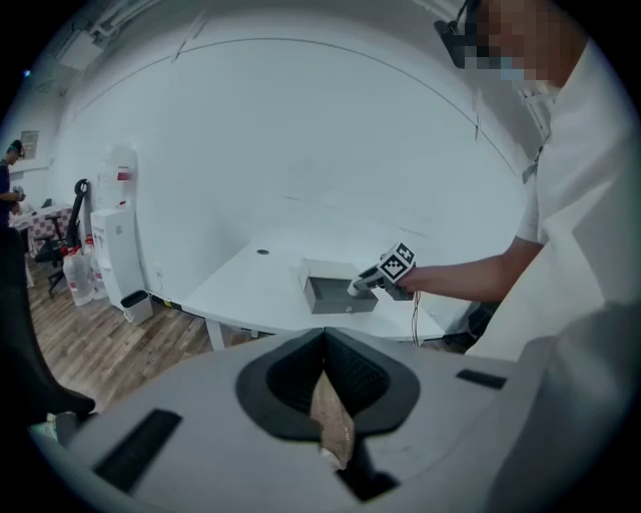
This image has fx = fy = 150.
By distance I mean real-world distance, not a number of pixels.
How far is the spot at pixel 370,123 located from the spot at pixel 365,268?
86.5 cm
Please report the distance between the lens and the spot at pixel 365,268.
91.1 cm
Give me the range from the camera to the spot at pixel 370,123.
67.8 cm
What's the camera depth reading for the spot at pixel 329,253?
92.2 cm
